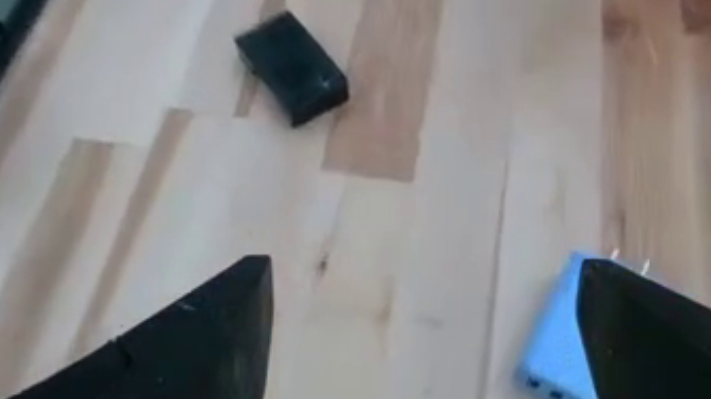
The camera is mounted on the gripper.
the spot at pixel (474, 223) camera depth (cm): 31.7
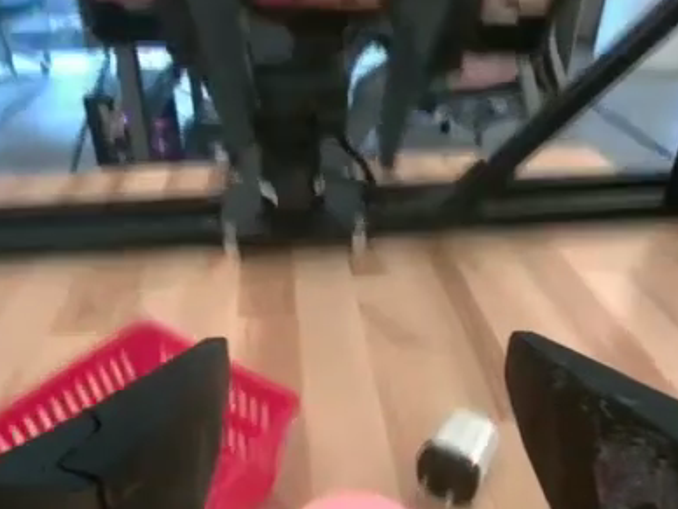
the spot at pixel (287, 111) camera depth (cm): 42.7
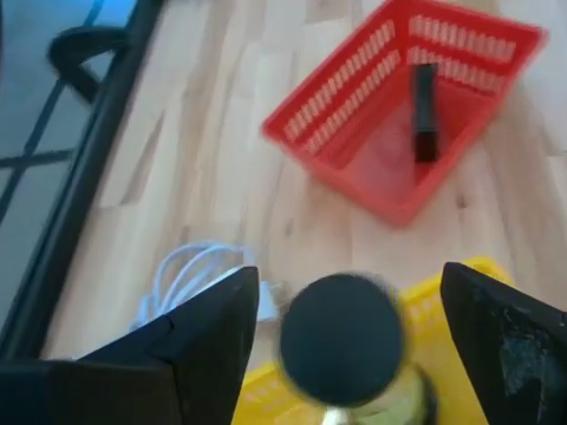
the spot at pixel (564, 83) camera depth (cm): 25.8
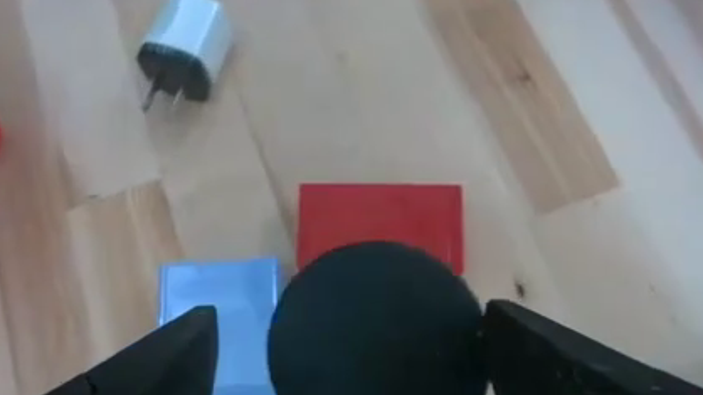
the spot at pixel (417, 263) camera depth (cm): 11.5
